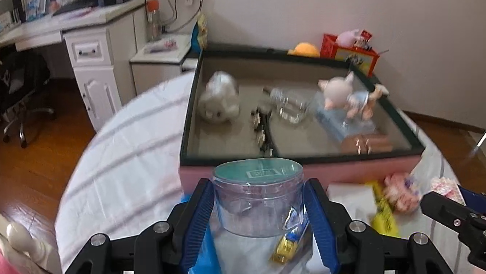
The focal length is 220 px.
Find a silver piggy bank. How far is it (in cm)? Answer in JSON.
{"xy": [219, 101], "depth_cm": 26.5}
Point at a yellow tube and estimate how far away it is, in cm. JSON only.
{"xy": [288, 247], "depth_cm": 16.3}
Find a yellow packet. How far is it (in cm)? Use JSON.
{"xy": [384, 214], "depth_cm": 19.9}
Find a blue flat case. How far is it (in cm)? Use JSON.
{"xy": [208, 272], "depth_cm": 13.6}
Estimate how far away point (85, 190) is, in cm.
18.1
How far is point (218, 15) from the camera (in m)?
1.243
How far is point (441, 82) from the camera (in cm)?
149.2
